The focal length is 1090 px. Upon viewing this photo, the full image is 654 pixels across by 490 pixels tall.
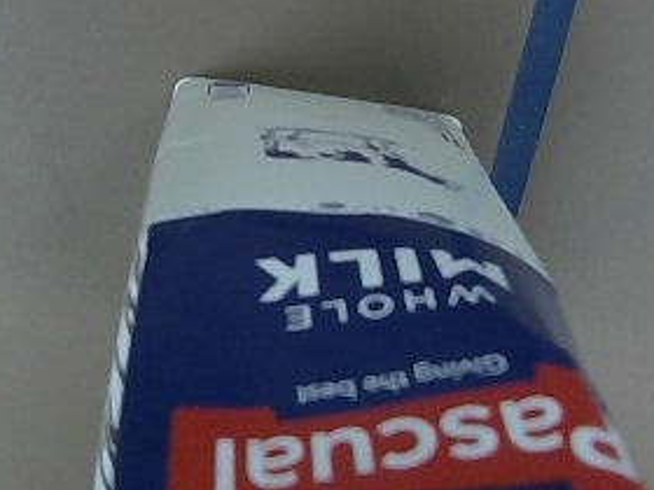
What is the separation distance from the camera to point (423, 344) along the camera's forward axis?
0.465 ft

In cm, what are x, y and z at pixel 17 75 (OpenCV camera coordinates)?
(-8.0, -4.4, 27.3)

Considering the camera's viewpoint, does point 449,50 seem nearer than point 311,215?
No

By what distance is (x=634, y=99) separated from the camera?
0.937 ft

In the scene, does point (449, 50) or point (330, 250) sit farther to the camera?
point (449, 50)

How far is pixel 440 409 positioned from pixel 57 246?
0.18 meters

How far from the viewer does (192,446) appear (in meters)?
0.13

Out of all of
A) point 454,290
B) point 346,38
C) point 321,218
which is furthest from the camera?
point 346,38

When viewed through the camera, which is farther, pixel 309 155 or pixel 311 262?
pixel 309 155

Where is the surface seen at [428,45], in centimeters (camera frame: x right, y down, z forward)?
(2.6, -5.1, 27.7)

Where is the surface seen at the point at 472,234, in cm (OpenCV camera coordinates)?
(2.3, -0.2, 17.8)

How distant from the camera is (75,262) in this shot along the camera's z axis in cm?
29.4

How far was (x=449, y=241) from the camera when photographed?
0.552 ft

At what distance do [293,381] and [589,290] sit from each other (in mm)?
185

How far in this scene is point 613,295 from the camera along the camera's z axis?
30.7 cm

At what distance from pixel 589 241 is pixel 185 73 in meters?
0.12

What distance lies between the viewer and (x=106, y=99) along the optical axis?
0.909 ft

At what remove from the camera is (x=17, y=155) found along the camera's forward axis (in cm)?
28.2

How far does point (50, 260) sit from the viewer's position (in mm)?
294

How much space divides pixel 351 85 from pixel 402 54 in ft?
0.05

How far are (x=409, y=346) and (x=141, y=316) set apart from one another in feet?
0.13

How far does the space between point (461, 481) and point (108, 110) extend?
182 mm

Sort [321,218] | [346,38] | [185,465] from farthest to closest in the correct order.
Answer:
1. [346,38]
2. [321,218]
3. [185,465]
